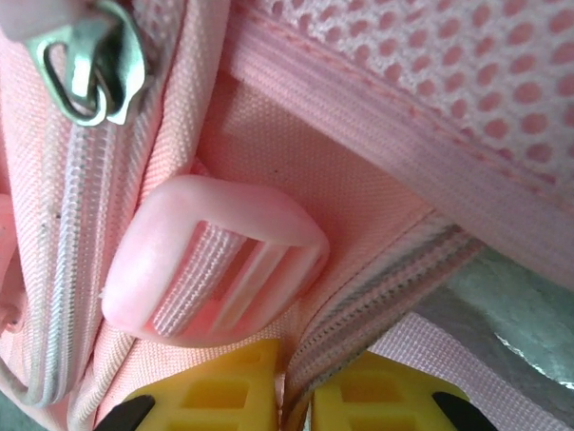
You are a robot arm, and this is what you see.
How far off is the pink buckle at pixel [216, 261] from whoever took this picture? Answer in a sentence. Judging by eye, the pink buckle at pixel [216, 261] is 7.0cm from the camera.
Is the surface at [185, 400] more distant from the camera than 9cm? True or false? false
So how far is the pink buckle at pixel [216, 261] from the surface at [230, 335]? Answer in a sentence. The distance of the pink buckle at pixel [216, 261] from the surface at [230, 335] is about 2.1cm.
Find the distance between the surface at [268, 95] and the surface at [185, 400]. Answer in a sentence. A string stretched from the surface at [268, 95] to the surface at [185, 400] would measure 5.7cm.
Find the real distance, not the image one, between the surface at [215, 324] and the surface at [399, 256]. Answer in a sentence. The surface at [215, 324] and the surface at [399, 256] are 4.0cm apart.
